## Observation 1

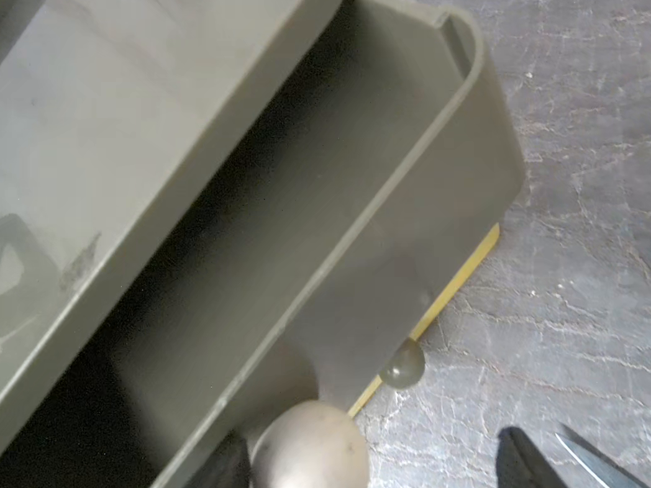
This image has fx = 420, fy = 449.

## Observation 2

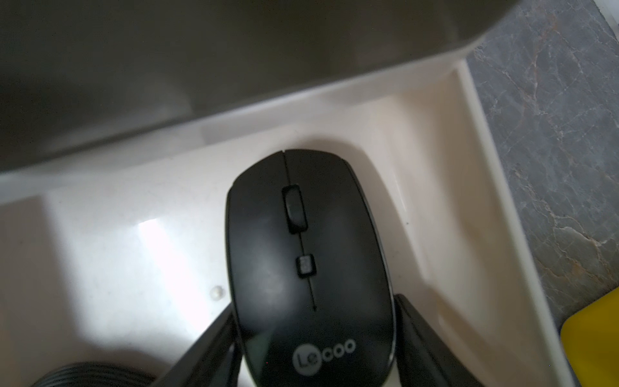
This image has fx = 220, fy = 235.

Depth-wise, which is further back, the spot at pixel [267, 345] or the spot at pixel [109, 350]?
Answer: spot at pixel [109, 350]
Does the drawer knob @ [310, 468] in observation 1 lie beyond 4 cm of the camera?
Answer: Yep.
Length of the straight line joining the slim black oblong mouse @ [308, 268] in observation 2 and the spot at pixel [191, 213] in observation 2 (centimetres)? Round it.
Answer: 6
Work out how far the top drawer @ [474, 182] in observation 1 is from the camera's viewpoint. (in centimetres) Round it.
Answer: 10
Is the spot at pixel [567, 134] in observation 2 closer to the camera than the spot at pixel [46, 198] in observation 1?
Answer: Nope.
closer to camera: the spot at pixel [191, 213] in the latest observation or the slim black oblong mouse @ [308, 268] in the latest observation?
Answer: slim black oblong mouse @ [308, 268] in the latest observation
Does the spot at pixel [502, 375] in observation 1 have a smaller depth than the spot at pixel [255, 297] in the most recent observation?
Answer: Nope.
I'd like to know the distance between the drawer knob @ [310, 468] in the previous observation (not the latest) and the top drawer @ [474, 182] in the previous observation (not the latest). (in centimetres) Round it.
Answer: 7
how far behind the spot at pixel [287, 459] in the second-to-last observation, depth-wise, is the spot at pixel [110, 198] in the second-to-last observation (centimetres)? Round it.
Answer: 4
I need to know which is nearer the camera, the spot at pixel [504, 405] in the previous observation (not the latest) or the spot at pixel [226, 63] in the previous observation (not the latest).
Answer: spot at pixel [226, 63] in the previous observation (not the latest)
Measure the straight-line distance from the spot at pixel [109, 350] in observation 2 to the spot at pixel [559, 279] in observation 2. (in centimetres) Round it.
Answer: 30
